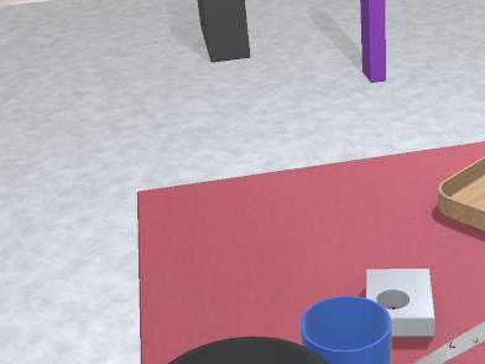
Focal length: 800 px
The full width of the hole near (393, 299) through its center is 2.9 cm.
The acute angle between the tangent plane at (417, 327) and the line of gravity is 0 deg.
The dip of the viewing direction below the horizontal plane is 27 deg.
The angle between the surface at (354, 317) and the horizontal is 89 deg.
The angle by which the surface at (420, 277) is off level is 0 deg.
